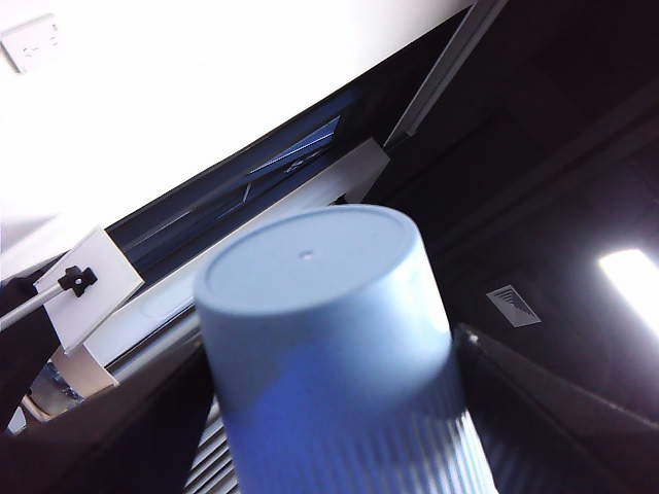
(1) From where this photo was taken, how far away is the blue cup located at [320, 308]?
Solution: The depth is 9.1 centimeters.
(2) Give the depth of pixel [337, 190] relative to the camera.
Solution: Estimated at 334.4 centimeters.
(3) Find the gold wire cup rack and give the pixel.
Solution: I can't spot any gold wire cup rack.
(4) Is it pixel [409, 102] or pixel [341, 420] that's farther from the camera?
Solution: It's pixel [409, 102].
